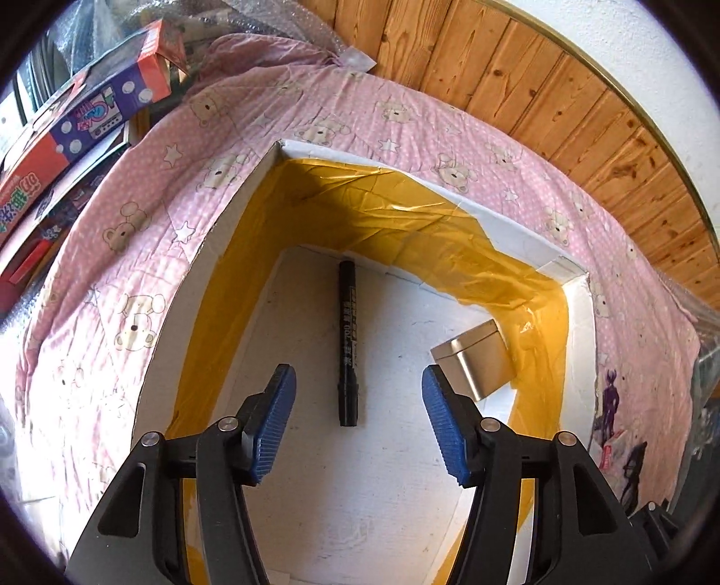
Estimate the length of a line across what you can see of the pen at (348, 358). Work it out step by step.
Physical span ~ 13.5 cm
Opposite edges: (348, 260), (348, 426)
Apparent span = 426 - 260 = 166 px
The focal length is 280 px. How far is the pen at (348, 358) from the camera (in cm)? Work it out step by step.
Distance from the camera = focal length * physical span / apparent span = 280 * 13.5 / 166 = 22.8 cm
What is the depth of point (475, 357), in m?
0.189
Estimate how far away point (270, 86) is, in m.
0.309
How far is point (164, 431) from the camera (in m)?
0.103
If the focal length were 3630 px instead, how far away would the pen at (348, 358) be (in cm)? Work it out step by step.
Distance from the camera = focal length * physical span / apparent span = 3630 * 13.5 / 166 = 295.2 cm
